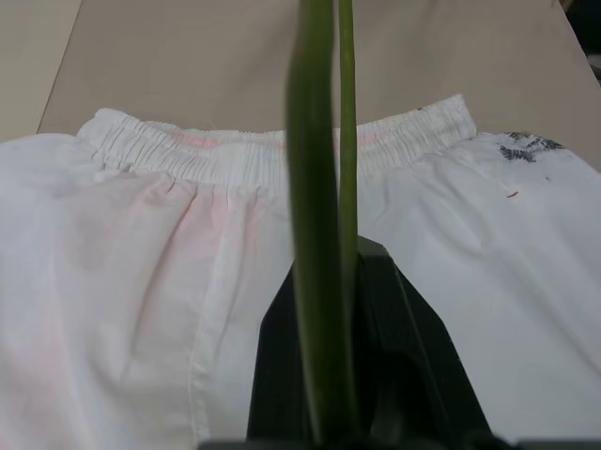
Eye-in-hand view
When you look at this photo, can you tell me which of the two, pixel (x=64, y=78) or pixel (x=194, y=304), is positioned farther away from the camera that took it?
=> pixel (x=64, y=78)
From the viewpoint of this shot, is the gathered waistband at (x=254, y=158) under 31 centimeters away?
=> Yes
What is the distance between the camera and pixel (x=193, y=232) in cm?
=> 19.4
What depth would a depth sensor at the camera report for pixel (x=72, y=98) in cm?
=> 25.8
Range to pixel (x=104, y=409) in cm?
=> 15.8
